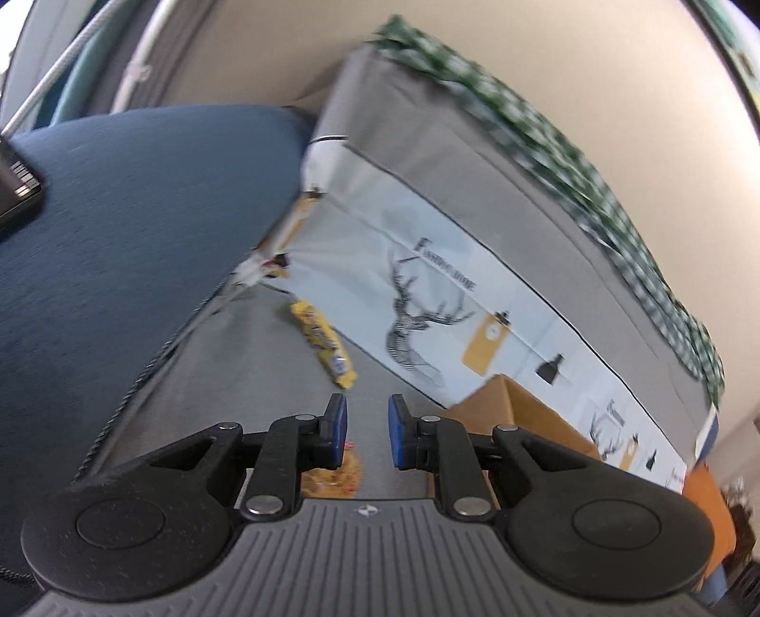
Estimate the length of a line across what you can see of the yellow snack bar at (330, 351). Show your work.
Physical size: about 12.0 cm
Edges: (300, 300), (351, 386)
Size in pixels = sqrt((351 - 300)^2 + (386 - 300)^2) = 100 px
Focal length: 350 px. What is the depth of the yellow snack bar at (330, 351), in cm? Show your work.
Distance from the camera = focal length * physical size / size in pixels = 350 * 12.0 / 100 = 42.0 cm
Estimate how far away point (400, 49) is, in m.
0.438
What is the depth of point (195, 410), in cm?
27.7
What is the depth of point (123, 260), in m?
0.154
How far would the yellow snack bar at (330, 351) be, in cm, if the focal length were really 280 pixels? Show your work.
Distance from the camera = focal length * physical size / size in pixels = 280 * 12.0 / 100 = 33.6 cm
